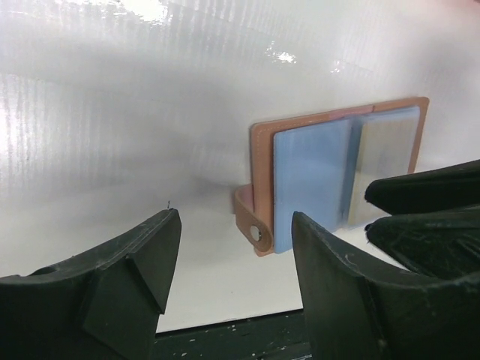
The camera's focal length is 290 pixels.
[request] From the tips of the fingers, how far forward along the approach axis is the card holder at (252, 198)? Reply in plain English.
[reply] I'd say 39 mm.
